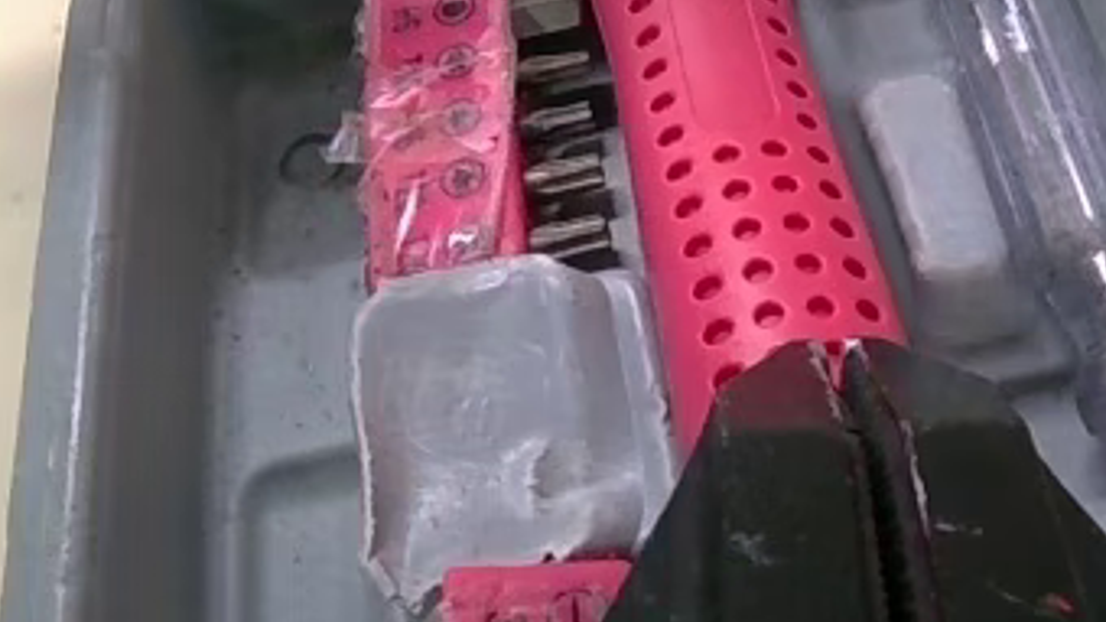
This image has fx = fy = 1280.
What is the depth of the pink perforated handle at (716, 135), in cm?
12.7
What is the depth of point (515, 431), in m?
0.115
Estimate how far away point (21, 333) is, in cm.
14.7
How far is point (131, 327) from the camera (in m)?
0.128
